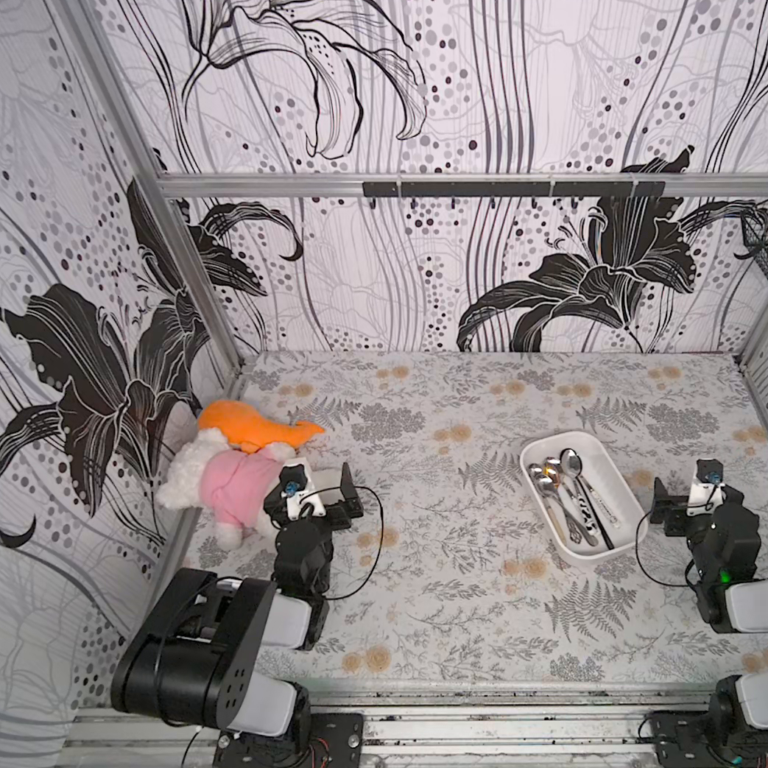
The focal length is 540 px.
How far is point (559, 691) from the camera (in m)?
0.821
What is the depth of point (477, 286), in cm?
113.7
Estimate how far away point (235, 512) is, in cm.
91.9
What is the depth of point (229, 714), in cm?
46.9
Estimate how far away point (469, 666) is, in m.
0.823
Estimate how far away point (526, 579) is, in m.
0.911
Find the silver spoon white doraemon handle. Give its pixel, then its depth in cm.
(542, 481), 99.9 cm
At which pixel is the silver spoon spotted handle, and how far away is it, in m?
(585, 513), 0.958 m
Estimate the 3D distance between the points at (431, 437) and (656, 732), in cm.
62.2
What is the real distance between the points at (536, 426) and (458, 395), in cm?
18.5
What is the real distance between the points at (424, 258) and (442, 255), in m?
0.039
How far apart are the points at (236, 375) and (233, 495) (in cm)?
43.6
